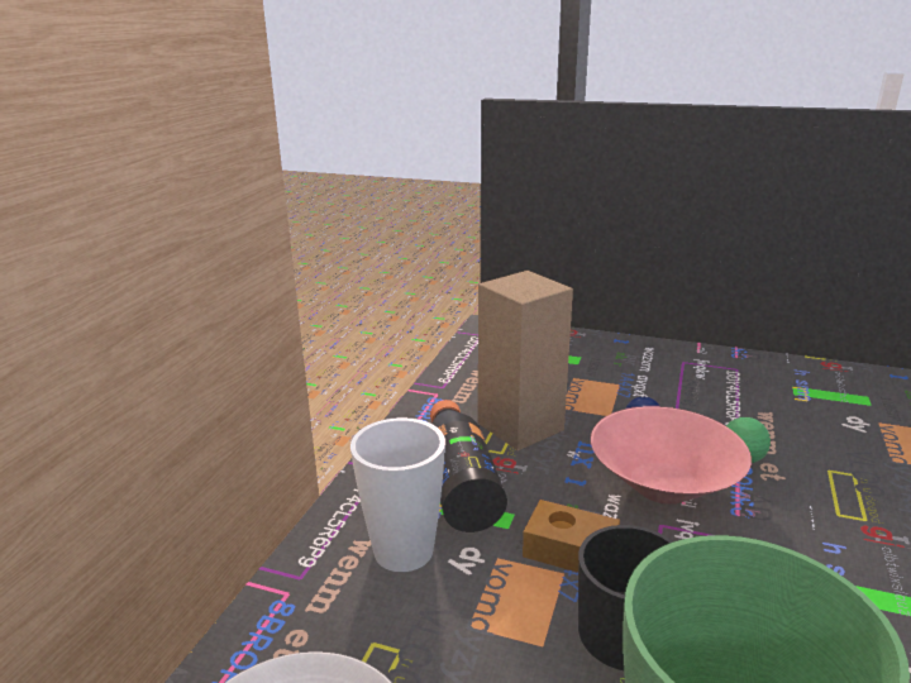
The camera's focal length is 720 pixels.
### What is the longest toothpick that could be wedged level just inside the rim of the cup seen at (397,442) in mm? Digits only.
62

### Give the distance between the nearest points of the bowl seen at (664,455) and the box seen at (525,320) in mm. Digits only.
54

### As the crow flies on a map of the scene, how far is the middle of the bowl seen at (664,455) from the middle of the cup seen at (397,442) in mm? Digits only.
241

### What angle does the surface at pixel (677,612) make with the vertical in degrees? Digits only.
8

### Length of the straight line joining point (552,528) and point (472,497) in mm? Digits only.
67

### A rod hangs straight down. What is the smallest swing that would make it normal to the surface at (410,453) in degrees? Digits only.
85

